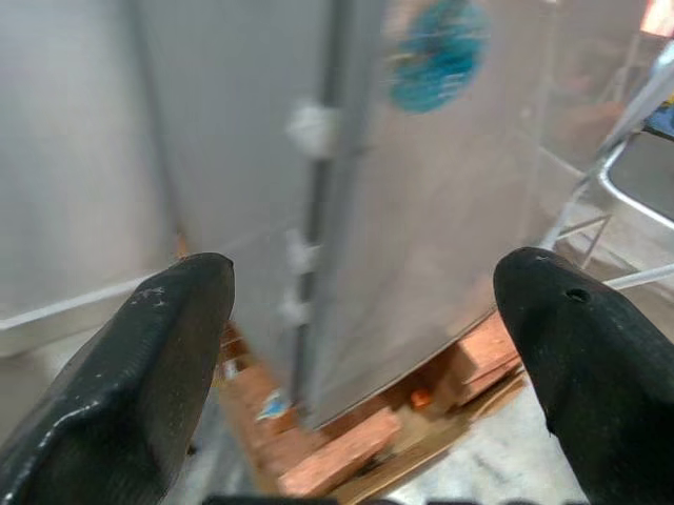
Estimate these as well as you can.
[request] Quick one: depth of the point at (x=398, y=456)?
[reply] About 30.1 inches
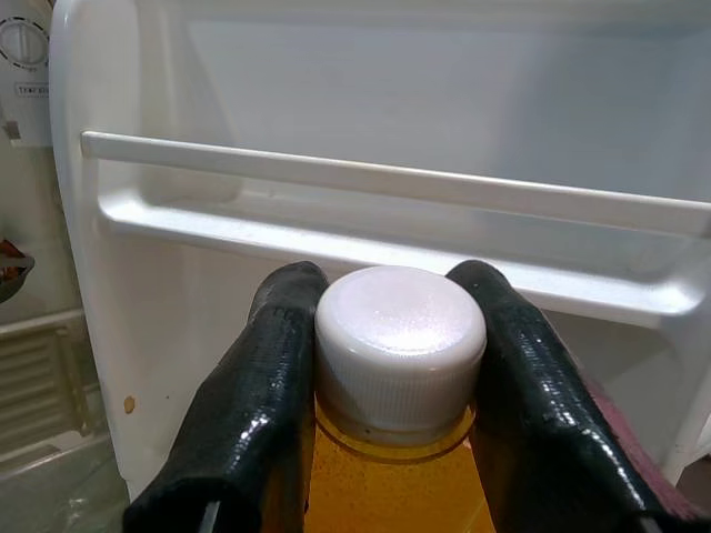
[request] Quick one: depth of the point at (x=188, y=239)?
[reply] About 10.9 inches
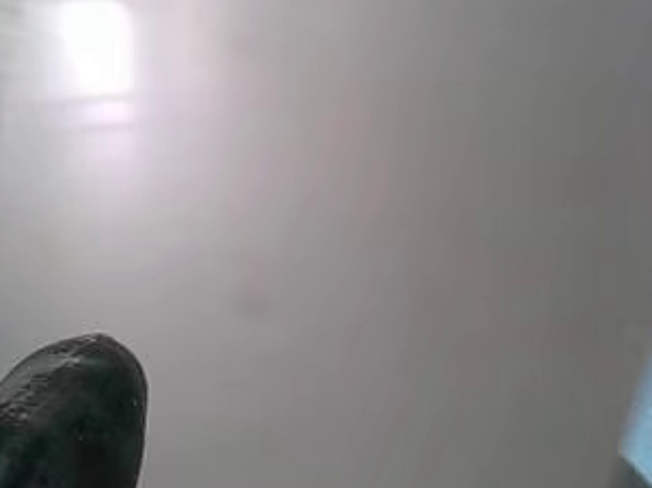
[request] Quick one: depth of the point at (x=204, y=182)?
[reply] About 12.9 inches
